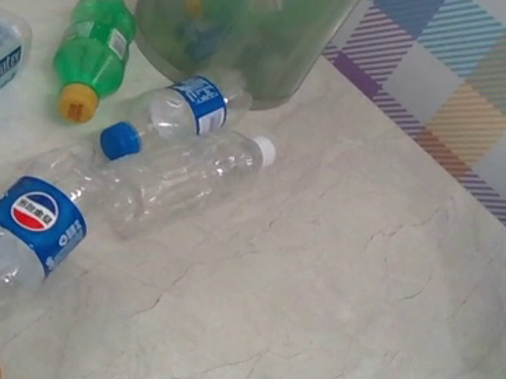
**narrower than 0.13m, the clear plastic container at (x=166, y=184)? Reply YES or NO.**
YES

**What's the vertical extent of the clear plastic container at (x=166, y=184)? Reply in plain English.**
In this pose, the height of the clear plastic container at (x=166, y=184) is 0.062m.

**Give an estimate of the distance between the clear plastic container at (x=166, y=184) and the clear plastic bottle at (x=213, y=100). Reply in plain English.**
Taking depth into account, the clear plastic container at (x=166, y=184) and the clear plastic bottle at (x=213, y=100) are 0.124m apart.

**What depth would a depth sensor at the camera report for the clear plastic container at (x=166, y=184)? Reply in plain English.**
From the lens, the clear plastic container at (x=166, y=184) is about 0.385m away.

